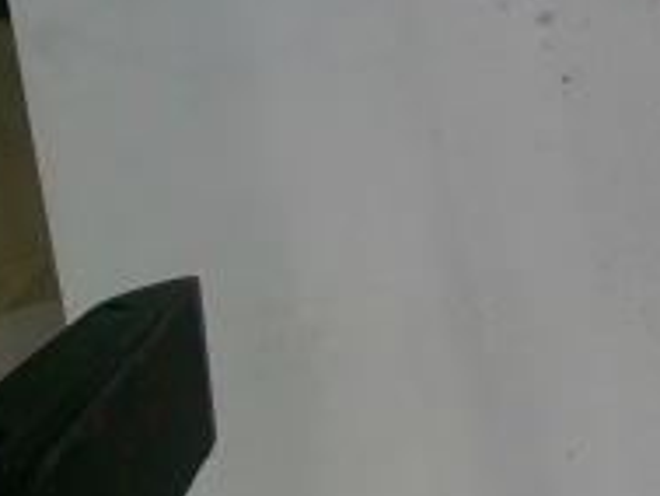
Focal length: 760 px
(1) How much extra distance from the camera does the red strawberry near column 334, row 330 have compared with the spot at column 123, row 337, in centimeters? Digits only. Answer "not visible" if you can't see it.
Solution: not visible
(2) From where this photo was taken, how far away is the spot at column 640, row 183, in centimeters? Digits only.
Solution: 26
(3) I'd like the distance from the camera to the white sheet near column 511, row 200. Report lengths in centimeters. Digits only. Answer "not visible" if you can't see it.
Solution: 27
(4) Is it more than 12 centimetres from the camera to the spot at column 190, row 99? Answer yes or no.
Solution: Yes
